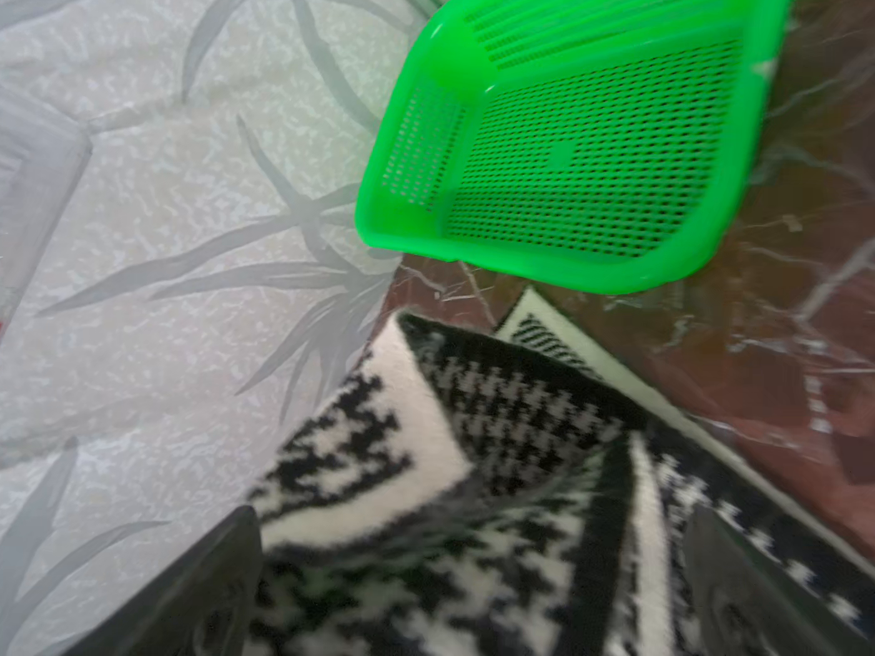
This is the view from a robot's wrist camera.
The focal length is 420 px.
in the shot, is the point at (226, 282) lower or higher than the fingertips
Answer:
higher
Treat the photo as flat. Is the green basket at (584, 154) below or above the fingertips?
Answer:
above
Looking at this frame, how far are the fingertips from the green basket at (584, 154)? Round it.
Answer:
34 cm
